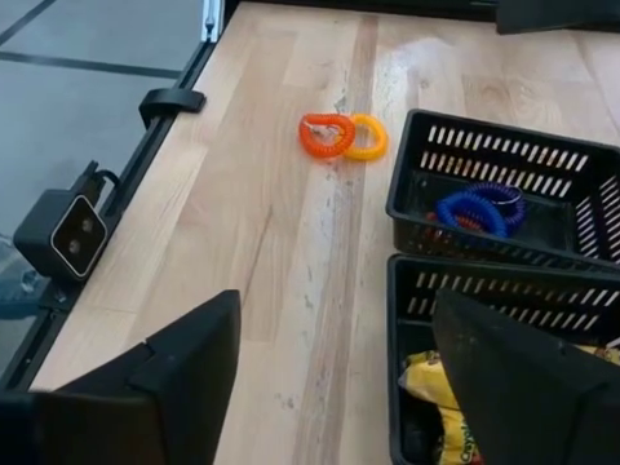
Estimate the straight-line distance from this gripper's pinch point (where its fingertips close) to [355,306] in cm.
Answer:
17.7

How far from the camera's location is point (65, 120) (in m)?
1.619

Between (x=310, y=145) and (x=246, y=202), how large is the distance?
80mm

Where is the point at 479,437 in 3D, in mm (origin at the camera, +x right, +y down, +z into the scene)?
(34, 41, 84)

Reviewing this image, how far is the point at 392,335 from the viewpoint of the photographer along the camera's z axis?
0.213 metres

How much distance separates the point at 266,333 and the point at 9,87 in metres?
2.070

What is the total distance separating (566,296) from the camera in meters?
0.250

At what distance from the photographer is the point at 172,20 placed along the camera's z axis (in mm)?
2150

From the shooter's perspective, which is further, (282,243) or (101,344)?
(282,243)

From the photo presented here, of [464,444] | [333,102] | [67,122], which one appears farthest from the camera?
[67,122]

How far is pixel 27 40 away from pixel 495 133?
7.958 ft

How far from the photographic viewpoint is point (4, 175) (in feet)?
4.671

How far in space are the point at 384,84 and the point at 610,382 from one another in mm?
421

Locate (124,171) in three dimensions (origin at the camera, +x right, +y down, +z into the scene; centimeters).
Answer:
(-15.9, -5.3, 35.2)

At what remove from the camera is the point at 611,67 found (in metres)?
0.476

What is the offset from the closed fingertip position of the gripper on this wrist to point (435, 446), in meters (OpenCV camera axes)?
(0.059, 0.093, 0.111)

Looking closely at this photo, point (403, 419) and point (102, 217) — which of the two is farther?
point (102, 217)

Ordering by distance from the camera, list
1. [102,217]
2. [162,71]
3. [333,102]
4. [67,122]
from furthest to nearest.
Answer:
[162,71] → [67,122] → [333,102] → [102,217]

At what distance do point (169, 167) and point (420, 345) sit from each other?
24.6 centimetres

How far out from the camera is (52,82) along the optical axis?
5.857 feet

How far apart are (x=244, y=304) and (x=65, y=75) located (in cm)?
200.7

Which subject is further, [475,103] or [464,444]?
[475,103]

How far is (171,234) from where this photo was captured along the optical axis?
1.023 feet

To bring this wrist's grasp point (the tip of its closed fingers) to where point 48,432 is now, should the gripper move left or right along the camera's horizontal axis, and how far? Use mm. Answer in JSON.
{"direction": "left", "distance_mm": 30}

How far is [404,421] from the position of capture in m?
0.233

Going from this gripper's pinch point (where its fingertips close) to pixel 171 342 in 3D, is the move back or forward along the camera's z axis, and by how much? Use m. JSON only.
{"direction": "back", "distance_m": 0.037}

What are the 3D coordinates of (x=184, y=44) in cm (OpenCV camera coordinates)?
(-61.6, -91.5, 201.2)
